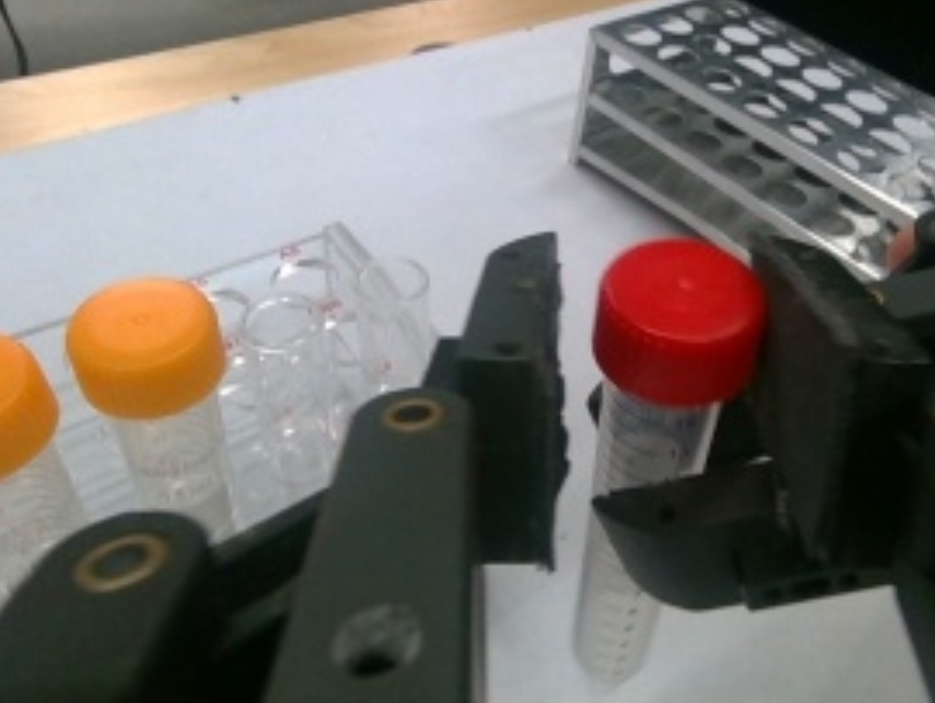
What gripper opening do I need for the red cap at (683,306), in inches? Close to 0.8 in.
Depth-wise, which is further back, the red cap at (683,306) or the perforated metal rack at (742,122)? The perforated metal rack is more distant.
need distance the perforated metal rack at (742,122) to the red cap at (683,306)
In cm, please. I get 22.6 cm.
